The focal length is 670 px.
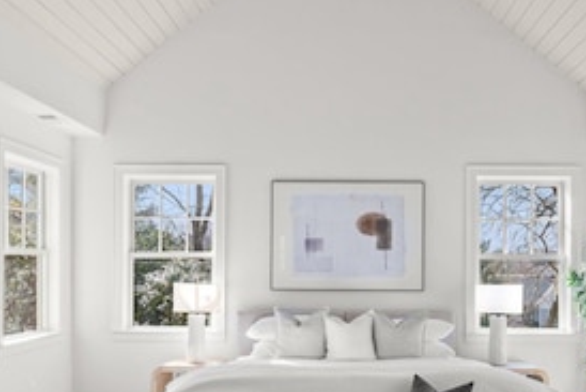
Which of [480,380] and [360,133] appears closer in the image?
[480,380]

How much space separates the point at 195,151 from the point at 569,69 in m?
3.23

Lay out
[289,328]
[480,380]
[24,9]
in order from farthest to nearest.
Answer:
1. [289,328]
2. [24,9]
3. [480,380]

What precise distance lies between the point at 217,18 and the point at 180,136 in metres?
1.06

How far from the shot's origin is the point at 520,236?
5.78m

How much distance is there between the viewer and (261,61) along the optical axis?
5.96m

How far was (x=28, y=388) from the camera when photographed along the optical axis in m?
5.03

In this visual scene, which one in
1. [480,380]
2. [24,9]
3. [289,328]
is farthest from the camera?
[289,328]

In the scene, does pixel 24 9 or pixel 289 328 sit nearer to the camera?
pixel 24 9

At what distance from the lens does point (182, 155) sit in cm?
592

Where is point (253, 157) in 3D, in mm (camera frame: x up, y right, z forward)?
(310, -328, 5888)

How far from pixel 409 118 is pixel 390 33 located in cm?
75

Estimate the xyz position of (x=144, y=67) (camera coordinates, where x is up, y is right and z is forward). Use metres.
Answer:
(1.07, -1.26, 6.01)

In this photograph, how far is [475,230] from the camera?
18.7 ft

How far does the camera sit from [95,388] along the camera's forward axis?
5761mm

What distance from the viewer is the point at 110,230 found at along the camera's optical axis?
19.4 feet

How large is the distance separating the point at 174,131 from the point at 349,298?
6.84 ft

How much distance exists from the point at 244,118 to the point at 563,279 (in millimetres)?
3101

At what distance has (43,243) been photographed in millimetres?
5672

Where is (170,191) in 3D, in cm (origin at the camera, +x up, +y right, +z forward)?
(1, -106, 601)

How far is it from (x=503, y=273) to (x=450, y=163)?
1.07m

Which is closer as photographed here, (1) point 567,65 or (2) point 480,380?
(2) point 480,380

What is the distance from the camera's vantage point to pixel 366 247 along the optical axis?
5.74m
